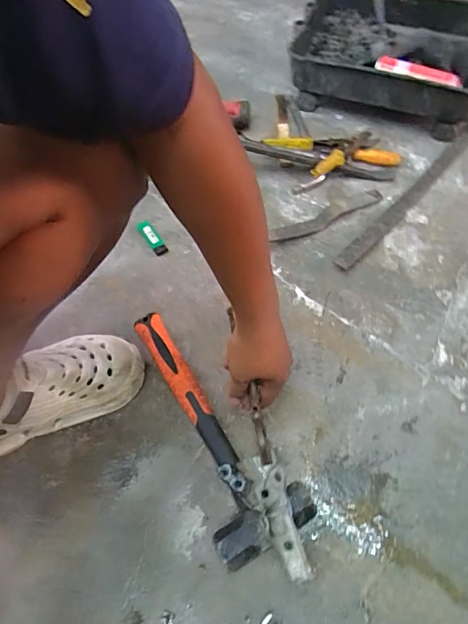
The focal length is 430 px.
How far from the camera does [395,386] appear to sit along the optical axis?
0.616 m

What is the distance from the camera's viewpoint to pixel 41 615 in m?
0.520

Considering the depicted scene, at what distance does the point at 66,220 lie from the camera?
379 millimetres

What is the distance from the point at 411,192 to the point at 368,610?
68.4 centimetres

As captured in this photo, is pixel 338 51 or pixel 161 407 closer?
pixel 161 407

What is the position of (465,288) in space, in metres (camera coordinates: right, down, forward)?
(0.387, -0.038, 0.683)

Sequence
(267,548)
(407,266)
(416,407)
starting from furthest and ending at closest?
(407,266), (416,407), (267,548)

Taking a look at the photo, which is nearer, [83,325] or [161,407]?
[161,407]

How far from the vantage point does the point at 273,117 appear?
966mm

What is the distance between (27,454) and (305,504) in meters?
0.400

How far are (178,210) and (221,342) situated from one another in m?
0.325

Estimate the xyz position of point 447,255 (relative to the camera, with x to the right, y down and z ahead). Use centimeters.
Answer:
(37.5, -9.7, 72.0)

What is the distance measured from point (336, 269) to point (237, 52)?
654 mm

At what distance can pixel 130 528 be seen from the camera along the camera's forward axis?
56.2cm

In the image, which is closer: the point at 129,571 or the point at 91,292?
the point at 129,571

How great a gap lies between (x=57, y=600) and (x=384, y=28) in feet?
3.927

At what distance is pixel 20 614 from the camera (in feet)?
1.719

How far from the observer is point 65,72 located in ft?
0.799

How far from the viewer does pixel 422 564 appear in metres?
0.494

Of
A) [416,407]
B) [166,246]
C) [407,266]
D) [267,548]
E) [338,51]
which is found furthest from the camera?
[338,51]

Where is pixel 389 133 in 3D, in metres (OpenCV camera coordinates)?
(0.333, -0.374, 0.895)

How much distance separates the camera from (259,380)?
1.752ft

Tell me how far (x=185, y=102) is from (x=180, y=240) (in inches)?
20.15
